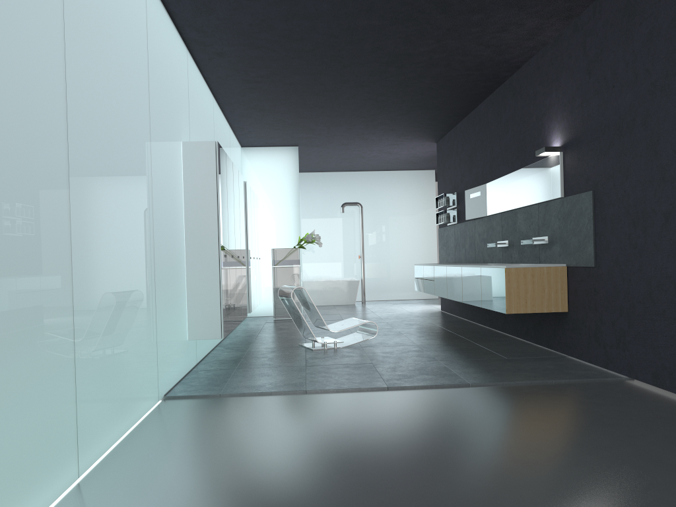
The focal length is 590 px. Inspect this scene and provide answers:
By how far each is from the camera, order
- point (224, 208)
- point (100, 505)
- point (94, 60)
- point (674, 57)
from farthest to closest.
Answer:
point (224, 208) > point (674, 57) > point (94, 60) > point (100, 505)

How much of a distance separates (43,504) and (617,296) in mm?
5151

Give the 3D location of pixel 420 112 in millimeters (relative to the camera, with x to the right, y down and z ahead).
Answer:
(1458, -2727, 10385)

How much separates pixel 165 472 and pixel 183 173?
152 inches

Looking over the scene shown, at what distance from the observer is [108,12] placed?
412cm

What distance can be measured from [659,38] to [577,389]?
3102 millimetres

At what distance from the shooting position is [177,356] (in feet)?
19.7

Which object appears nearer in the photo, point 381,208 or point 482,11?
point 482,11

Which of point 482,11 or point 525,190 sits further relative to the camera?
point 525,190

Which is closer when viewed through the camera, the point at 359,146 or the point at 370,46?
the point at 370,46

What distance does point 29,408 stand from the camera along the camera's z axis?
278 centimetres

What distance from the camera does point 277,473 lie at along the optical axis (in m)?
3.38

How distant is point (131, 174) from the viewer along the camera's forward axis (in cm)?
456

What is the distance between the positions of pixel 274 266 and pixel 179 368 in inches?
246

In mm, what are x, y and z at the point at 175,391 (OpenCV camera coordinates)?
(-1543, 1189, 5571)

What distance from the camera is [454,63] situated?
782 centimetres

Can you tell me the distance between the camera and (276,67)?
306 inches

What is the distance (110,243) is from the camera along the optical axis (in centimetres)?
402

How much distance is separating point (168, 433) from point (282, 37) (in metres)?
4.63

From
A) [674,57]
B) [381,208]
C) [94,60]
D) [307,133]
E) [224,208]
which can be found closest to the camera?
[94,60]

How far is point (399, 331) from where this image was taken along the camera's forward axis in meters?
9.65

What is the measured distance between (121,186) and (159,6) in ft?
7.74

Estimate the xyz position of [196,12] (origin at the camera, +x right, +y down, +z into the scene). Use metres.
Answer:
(-1.46, -2.61, 6.02)
